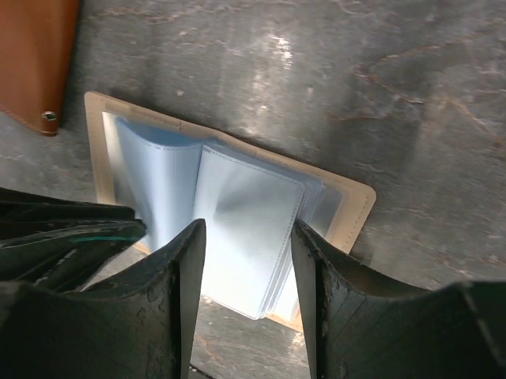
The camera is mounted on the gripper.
How far forward along the tool axis does the brown wallet located at (x=37, y=29) sit relative to the gripper's fingertips, in cm? Format: JSON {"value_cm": 8.1}
Which way is the brown wallet located at (x=37, y=29), left or right of the gripper jaws? Format: JSON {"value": "left"}
